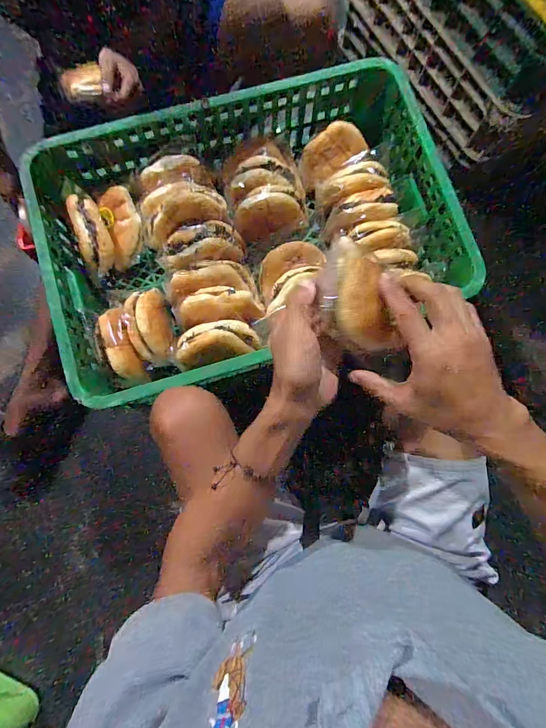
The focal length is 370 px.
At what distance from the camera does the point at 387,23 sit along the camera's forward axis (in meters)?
0.880

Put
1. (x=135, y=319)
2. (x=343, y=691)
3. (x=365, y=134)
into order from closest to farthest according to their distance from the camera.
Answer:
1. (x=343, y=691)
2. (x=135, y=319)
3. (x=365, y=134)

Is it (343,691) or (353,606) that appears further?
(353,606)

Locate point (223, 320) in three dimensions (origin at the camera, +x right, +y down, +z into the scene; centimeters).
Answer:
(-7.9, -7.0, 58.5)

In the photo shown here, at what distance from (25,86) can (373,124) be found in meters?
0.544

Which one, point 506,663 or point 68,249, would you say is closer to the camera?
point 506,663

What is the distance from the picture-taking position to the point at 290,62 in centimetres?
68.5

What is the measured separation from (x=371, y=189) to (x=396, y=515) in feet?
1.658

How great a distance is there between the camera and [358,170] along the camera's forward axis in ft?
2.054

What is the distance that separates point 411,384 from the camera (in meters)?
0.325

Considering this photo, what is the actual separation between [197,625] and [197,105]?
2.249 feet

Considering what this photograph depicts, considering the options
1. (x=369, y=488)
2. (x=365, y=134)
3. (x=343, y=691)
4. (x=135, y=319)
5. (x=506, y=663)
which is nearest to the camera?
(x=343, y=691)

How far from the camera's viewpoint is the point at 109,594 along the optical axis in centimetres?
35.6

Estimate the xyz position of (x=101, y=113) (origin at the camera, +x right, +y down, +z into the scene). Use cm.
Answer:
(-27.4, -40.1, 58.5)

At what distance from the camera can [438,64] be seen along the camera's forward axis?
0.816 metres

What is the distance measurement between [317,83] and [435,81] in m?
0.421

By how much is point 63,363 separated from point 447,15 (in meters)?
0.990

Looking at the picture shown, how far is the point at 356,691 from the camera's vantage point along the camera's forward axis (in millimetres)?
186

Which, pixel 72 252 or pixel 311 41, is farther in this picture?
pixel 311 41

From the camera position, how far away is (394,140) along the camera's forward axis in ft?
2.068

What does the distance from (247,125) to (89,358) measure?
465 mm

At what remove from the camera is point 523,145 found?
29.12 inches

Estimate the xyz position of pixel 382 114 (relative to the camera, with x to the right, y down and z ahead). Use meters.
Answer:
(0.189, -0.429, 0.630)
